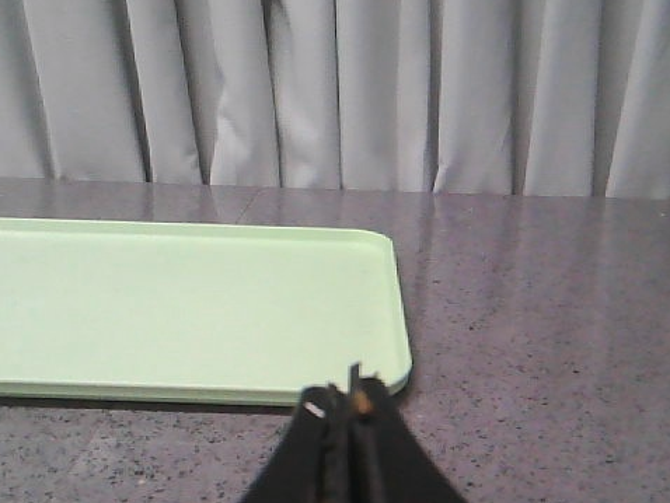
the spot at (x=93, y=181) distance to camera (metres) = 0.765
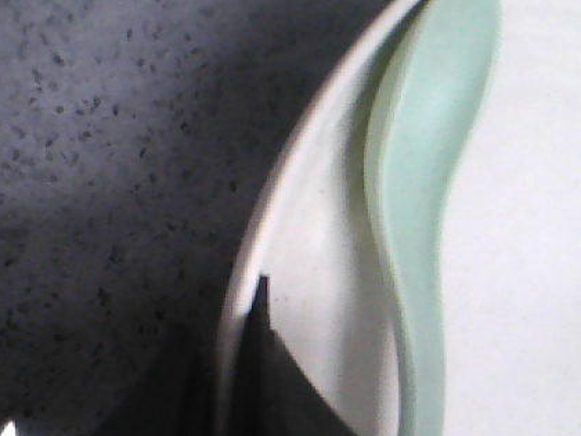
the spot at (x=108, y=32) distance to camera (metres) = 0.159
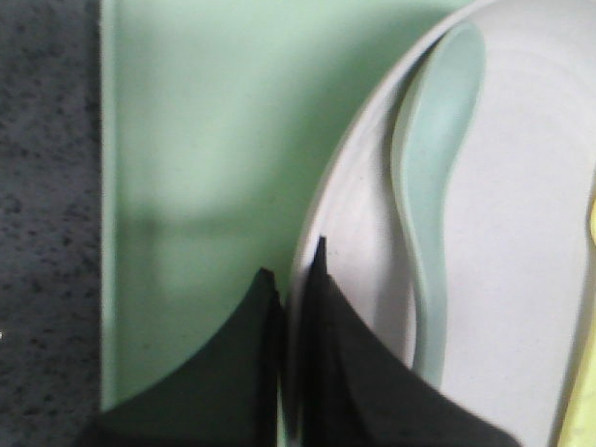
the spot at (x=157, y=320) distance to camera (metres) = 0.138
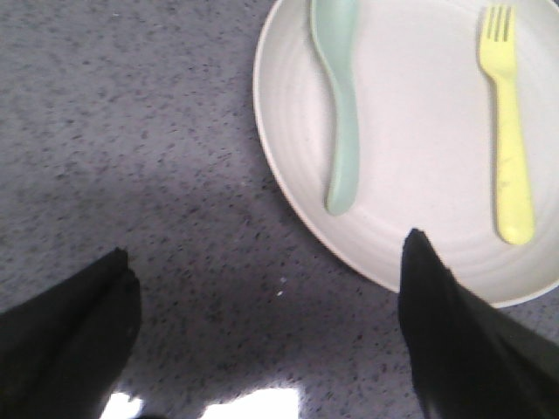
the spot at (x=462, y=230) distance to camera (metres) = 0.253
